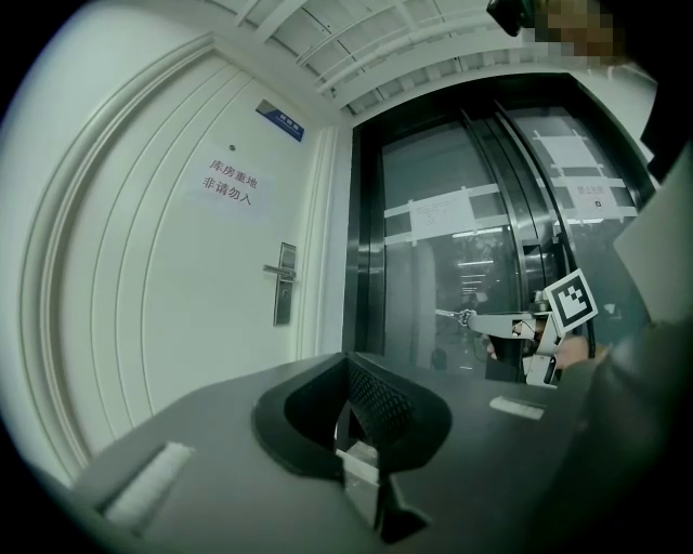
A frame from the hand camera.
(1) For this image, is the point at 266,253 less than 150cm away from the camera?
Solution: Yes.
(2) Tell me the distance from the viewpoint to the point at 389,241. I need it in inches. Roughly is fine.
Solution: I'd say 36in.
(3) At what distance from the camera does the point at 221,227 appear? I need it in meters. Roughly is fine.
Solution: Roughly 0.46m.
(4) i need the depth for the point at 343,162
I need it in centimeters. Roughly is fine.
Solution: The point at 343,162 sits about 97cm away.
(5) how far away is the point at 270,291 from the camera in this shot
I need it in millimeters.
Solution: That's 586mm.
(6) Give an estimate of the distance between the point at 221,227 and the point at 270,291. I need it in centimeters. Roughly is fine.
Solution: Approximately 29cm.
